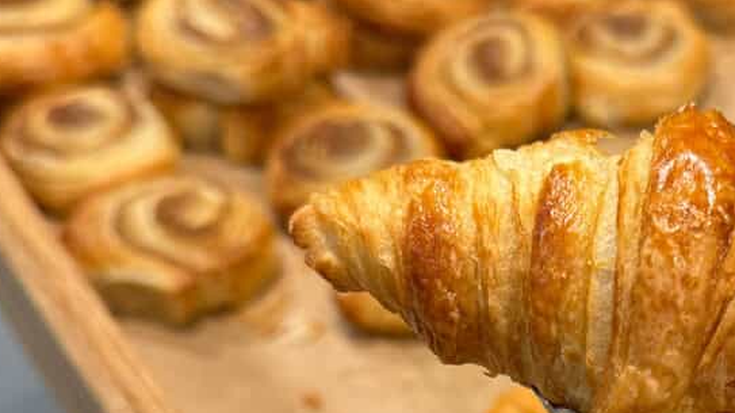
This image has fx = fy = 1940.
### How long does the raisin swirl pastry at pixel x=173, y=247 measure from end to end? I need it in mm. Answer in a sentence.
I'd say 63mm.

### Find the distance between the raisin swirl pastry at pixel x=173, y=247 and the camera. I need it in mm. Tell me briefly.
About 574mm.

